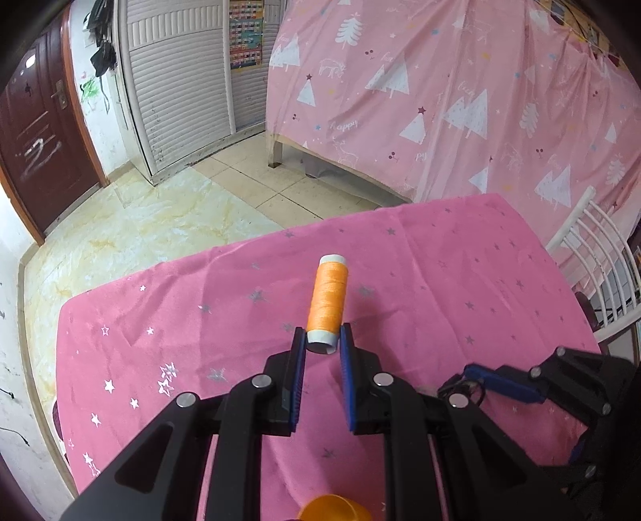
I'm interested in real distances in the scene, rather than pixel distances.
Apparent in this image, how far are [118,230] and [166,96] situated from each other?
0.925 m

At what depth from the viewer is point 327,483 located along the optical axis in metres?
0.104

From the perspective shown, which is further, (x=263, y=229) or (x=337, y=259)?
(x=263, y=229)

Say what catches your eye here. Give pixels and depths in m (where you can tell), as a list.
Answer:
- white slatted cupboard (176, 80)
- pink tablecloth (461, 281): 0.196 m
- tiled floor (132, 225): 1.184 m
- orange thread spool (327, 303)

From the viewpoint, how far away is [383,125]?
3.194ft

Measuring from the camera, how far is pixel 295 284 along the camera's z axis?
0.587 feet

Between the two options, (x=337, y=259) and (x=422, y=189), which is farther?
(x=422, y=189)

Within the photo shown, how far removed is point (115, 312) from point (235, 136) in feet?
6.672

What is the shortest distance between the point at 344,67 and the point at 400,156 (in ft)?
1.719

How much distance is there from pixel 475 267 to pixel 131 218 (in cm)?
174.8

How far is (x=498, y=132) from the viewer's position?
2.238 ft

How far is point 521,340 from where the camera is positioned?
0.538 ft

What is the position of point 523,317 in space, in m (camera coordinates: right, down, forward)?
(0.197, 0.044, 0.178)

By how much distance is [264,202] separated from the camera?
4.427ft

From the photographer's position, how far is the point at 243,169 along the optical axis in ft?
5.049

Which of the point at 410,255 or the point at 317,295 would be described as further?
the point at 410,255

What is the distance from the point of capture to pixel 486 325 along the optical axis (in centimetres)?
17.2

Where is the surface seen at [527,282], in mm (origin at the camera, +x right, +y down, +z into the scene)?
(232, 11, 205)
